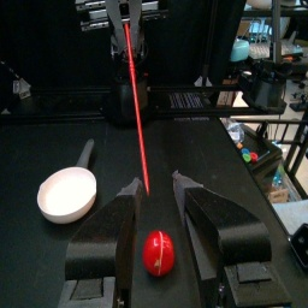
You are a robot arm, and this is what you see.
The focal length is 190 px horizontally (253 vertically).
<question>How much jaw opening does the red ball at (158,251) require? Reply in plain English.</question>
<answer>The estimated width of the red ball at (158,251) is 0.053m.</answer>
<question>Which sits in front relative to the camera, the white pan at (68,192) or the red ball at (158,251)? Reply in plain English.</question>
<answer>For the white pan at (68,192) versus the red ball at (158,251), closer to the camera is the red ball.</answer>
